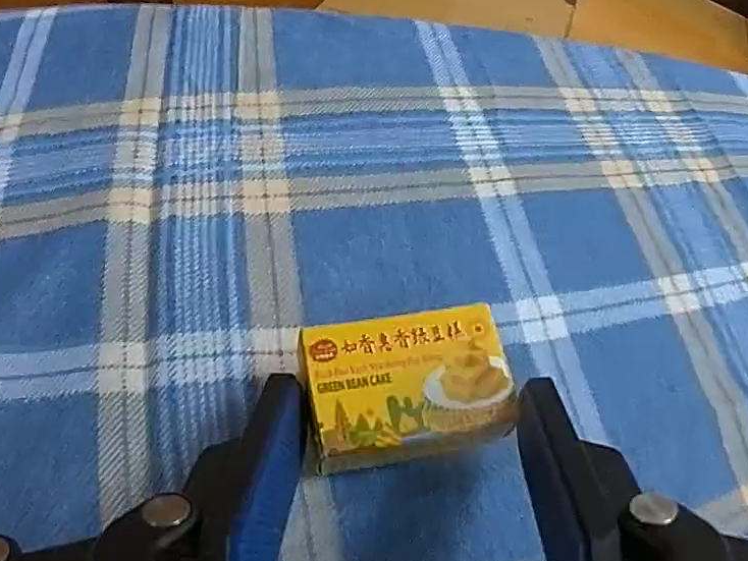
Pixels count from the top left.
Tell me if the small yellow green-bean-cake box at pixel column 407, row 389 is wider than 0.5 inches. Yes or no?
yes
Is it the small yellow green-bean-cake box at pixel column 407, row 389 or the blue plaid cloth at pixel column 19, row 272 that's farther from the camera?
blue plaid cloth
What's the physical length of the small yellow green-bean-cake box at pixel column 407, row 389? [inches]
1.5
